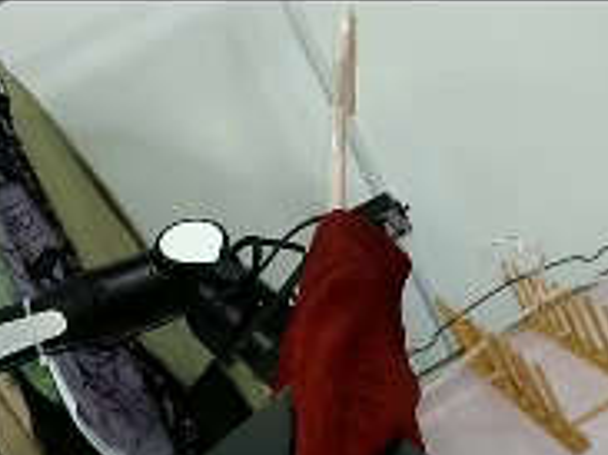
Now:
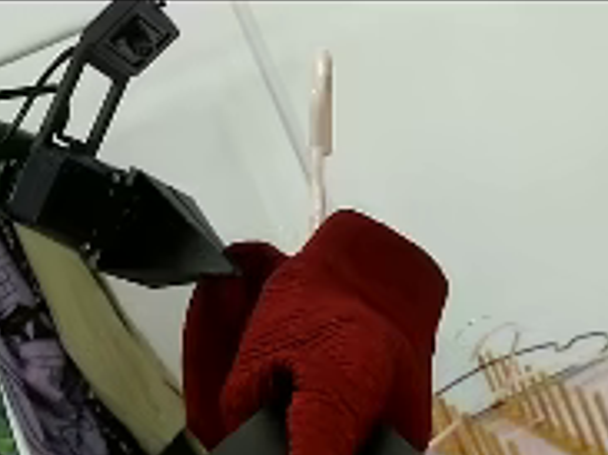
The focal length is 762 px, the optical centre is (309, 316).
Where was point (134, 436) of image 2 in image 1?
[168, 370]
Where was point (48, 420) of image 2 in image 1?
[83, 358]
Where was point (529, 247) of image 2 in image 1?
[554, 156]
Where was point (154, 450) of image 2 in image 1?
[188, 380]
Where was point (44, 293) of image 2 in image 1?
[66, 230]
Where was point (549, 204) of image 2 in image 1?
[575, 109]
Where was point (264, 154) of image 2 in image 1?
[277, 75]
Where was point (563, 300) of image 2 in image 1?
[589, 209]
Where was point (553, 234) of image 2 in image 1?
[578, 140]
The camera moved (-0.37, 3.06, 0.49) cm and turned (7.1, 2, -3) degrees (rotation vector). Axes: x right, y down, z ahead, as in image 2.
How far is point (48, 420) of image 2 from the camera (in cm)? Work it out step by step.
Same point in image 1: (83, 358)
Lens distortion: small
Corrected for the turn = (83, 358) rotated by (-7.1, -2, 3) degrees = (46, 442)
Disparity in y = 442 - 420 = 22 px
Pixels from centre = 442 - 316 = 126 px
Depth = (focal length * move down - pixels from centre * move ahead) / disparity = (762 * 3.06 - 126 * 0.49) / 22 = (2331.72 - 61.74) / 22 = 2269.98 / 22 = 103.2 cm
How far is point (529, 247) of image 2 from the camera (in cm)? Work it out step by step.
Same point in image 1: (554, 156)
Lens distortion: small
Corrected for the turn = (554, 156) rotated by (-7.1, -2, 3) degrees = (526, 266)
Disparity in y = 266 - 247 = 19 px
Pixels from centre = 266 - 316 = -50 px
Depth = (focal length * move down - pixels from centre * move ahead) / disparity = (762 * 3.06 - (-50) * 0.49) / 19 = (2331.72 - (-24.5)) / 19 = 2356.22 / 19 = 124.0 cm
